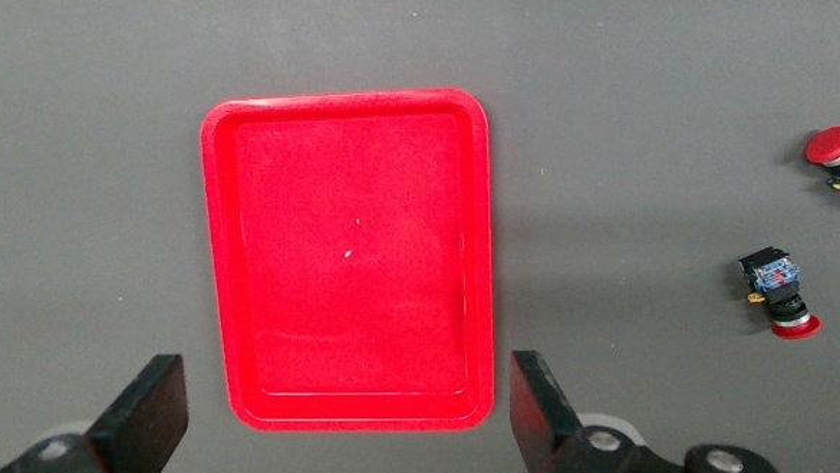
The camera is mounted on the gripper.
Lining my fingers up with the red tray at pixel (x=346, y=259) takes a sideways move of 2.8 cm to the left.
In the pointing direction, the distance still to close between the jaws and the red tray at pixel (x=346, y=259) is 38.6 cm.
